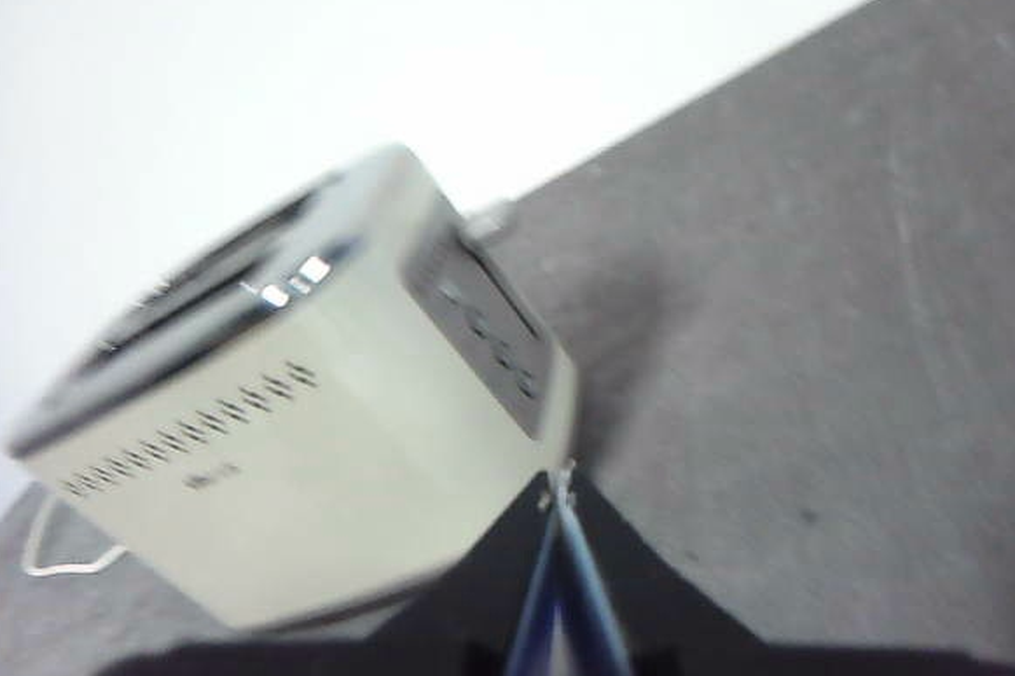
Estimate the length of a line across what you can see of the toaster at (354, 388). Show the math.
Physical span ≈ 23.7 cm
Edges: (137, 556), (501, 276)
Span in the image = sqrt((501 - 137)^2 + (556 - 276)^2) = 459 px
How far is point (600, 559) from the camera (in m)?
0.10
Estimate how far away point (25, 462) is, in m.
0.38
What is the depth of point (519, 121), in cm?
78.3
